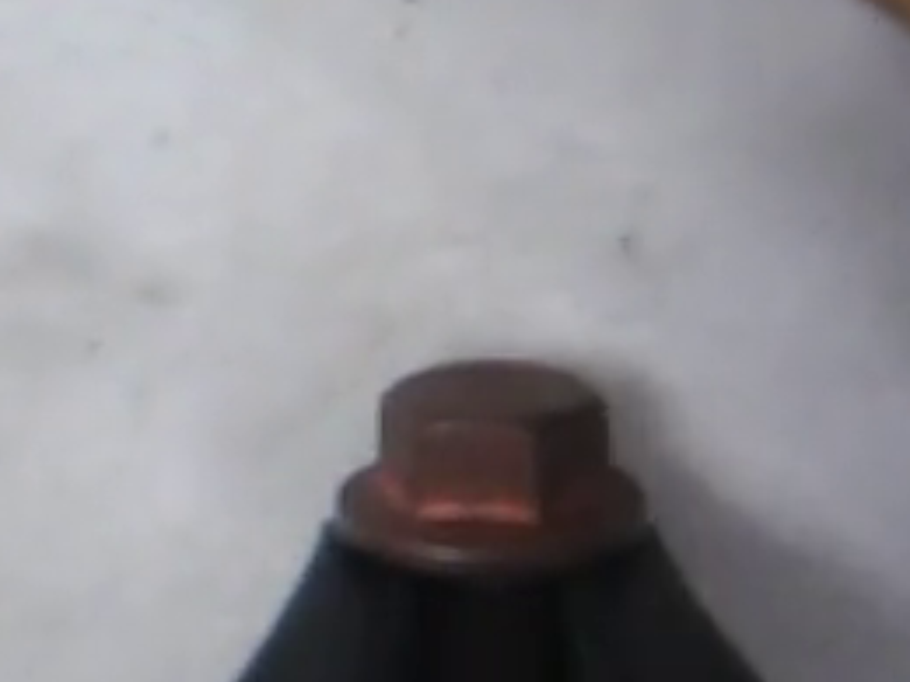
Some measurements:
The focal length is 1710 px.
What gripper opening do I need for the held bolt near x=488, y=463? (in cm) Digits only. 2
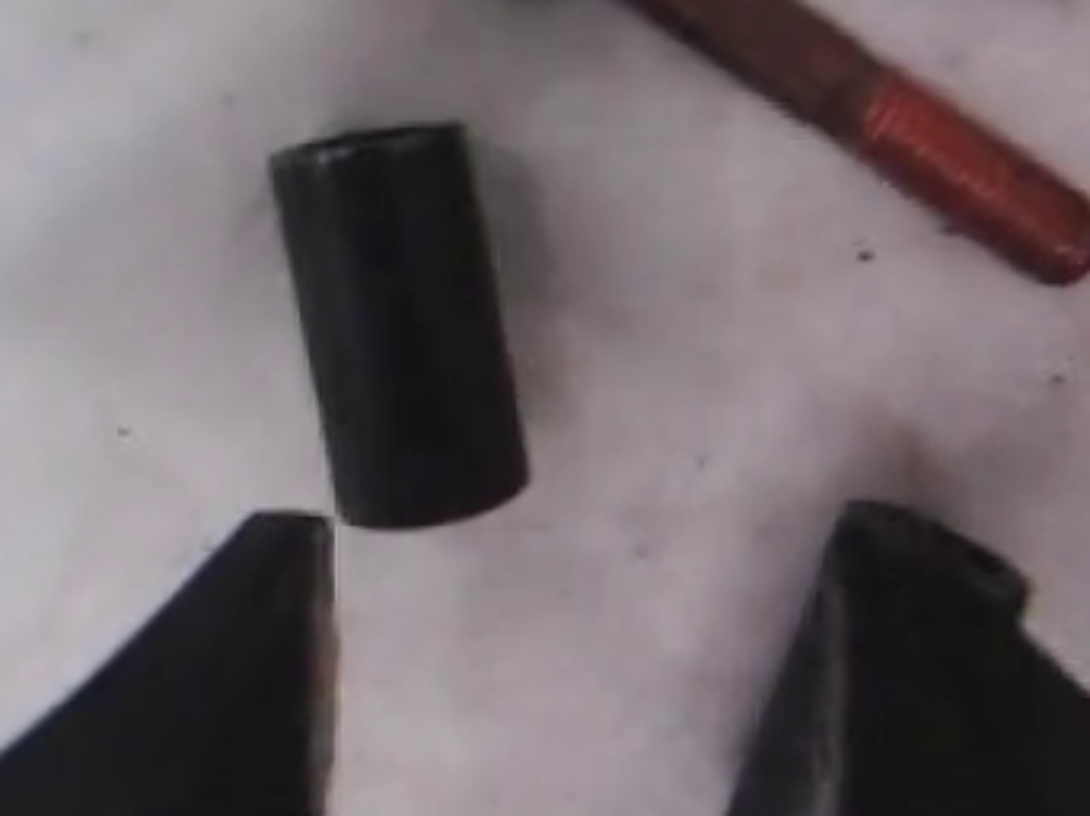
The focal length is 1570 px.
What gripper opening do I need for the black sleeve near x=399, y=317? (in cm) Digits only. 2
